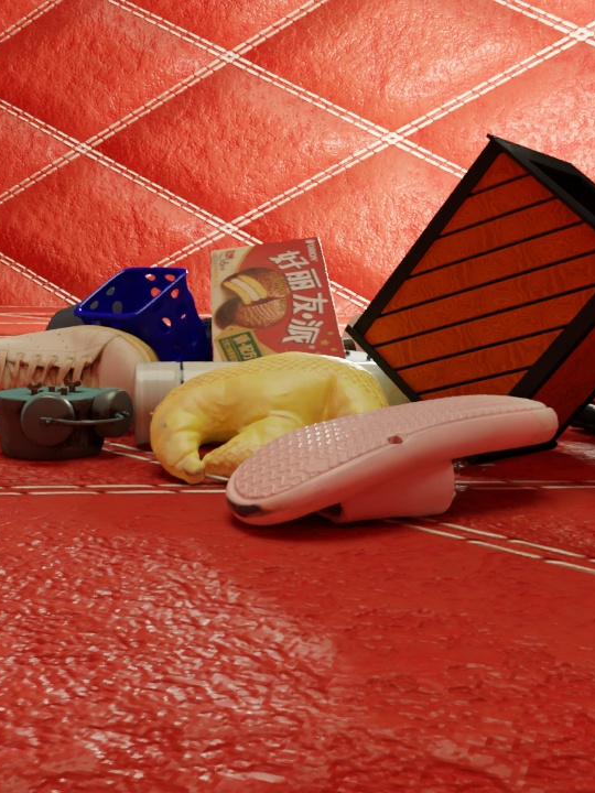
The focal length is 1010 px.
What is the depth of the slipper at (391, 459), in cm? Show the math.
Edges: (228, 478), (559, 430)
Physical size across the line of sight ≈ 19.8 cm
Size in pixels = sqrt((559 - 228)^2 + (478 - 430)^2) = 334 px
Depth = focal length * physical size / size in pixels = 1010 * 19.8 / 334 = 59.9 cm
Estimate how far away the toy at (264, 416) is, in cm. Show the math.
Edges: (156, 457), (360, 366)
Physical size across the line of sight ≈ 15.5 cm
Size in pixels = sqrt((360 - 156)^2 + (457 - 366)^2) = 223 px
Depth = focal length * physical size / size in pixels = 1010 * 15.5 / 223 = 70.2 cm
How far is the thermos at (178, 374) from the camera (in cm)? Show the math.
Edges: (134, 417), (403, 393)
Physical size across the line of sight ≈ 21.4 cm
Size in pixels = sqrt((403 - 134)^2 + (417 - 393)^2) = 270 px
Depth = focal length * physical size / size in pixels = 1010 * 21.4 / 270 = 80.1 cm
